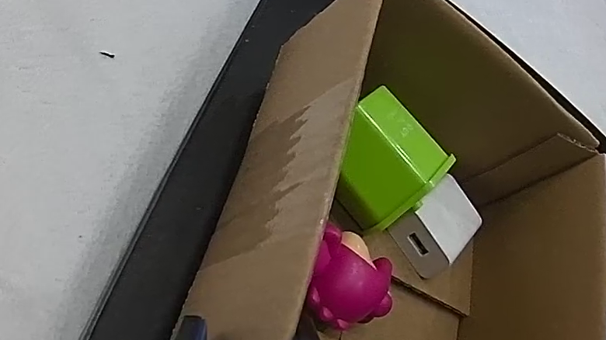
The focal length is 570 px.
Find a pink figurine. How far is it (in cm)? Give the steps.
Location: (349, 281)
Opposite edges: (341, 331), (362, 250)
Size in pixels = √((362 − 341)² + (331 − 250)²) = 84 px
True size ≈ 3.4 cm
Distance = focal length × true size / size in pixels = 570 × 3.4 / 84 = 23.1 cm
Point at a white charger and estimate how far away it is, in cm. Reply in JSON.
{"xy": [437, 234], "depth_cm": 26.0}
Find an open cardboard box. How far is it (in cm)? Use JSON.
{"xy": [538, 264], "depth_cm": 23.4}
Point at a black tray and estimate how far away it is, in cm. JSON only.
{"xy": [180, 203], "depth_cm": 23.4}
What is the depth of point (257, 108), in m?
0.268
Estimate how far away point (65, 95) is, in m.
0.228
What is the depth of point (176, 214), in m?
0.231
